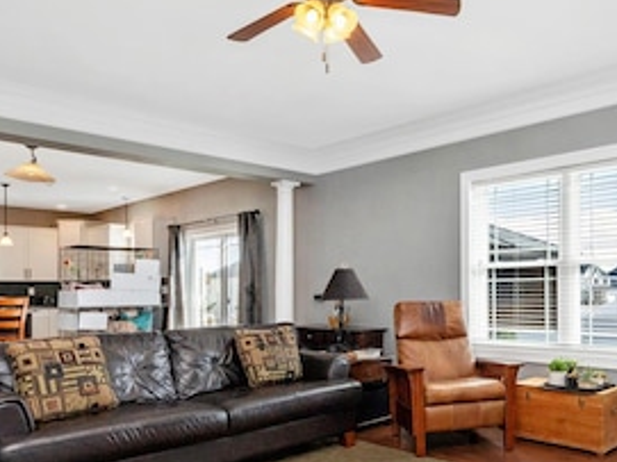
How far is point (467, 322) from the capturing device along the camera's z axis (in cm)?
503

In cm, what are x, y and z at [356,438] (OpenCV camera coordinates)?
(37, 153, 443)

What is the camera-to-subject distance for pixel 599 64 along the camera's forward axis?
155 inches

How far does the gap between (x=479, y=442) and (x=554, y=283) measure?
137 cm

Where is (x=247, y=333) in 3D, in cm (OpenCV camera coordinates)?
(-39, 75, 451)

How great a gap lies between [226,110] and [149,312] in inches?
134

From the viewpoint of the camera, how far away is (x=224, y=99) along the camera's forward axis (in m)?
5.14

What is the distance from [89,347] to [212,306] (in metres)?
4.82

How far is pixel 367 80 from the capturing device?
4539mm

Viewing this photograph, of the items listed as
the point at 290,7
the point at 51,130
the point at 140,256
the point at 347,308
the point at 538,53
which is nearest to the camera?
the point at 290,7

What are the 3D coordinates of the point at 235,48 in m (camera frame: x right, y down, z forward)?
(-0.39, -1.11, 4.12)

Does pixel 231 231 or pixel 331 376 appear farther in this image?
pixel 231 231

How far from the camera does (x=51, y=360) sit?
12.1 feet

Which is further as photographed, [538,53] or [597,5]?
[538,53]

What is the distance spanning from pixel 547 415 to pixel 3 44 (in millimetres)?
4145

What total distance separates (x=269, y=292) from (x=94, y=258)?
4585 millimetres

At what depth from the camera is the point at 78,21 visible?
3.87 m

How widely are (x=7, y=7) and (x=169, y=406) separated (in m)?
2.32

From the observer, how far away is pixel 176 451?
11.5 feet

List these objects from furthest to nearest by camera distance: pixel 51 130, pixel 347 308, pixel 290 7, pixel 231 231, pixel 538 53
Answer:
1. pixel 231 231
2. pixel 347 308
3. pixel 51 130
4. pixel 538 53
5. pixel 290 7

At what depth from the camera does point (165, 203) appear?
954cm

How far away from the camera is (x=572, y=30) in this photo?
11.4 feet

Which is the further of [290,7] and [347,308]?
[347,308]
